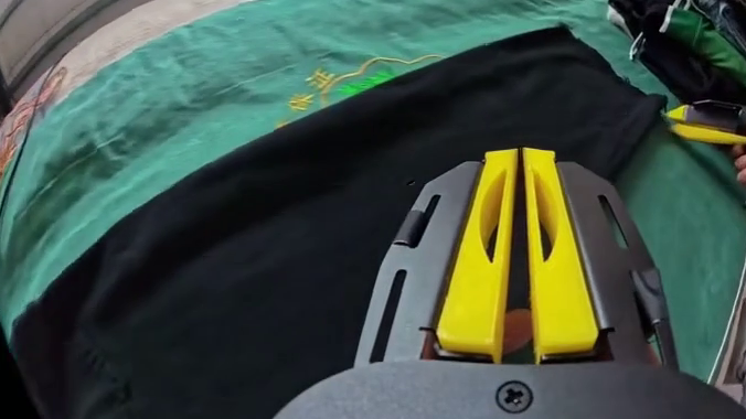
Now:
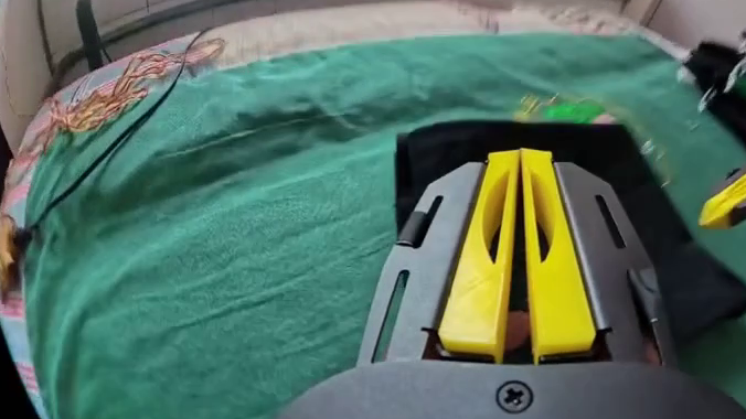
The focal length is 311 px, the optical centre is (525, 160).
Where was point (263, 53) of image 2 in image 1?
[88, 71]
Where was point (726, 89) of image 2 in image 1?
[663, 28]
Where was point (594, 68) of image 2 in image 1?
[466, 9]
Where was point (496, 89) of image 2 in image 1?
[283, 64]
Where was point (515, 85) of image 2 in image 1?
[316, 51]
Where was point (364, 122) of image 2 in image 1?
[128, 146]
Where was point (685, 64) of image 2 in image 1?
out of view
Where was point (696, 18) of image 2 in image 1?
out of view
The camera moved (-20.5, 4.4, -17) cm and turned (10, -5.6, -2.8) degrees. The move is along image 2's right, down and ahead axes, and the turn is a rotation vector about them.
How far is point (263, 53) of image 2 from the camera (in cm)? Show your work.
In image 1: (88, 71)
Lens distortion: too large to triangulate
Depth by eye ≈ 40.1 cm
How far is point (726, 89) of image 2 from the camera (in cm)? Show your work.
In image 1: (663, 28)
Lens distortion: too large to triangulate
Depth by eye ≈ 69.0 cm
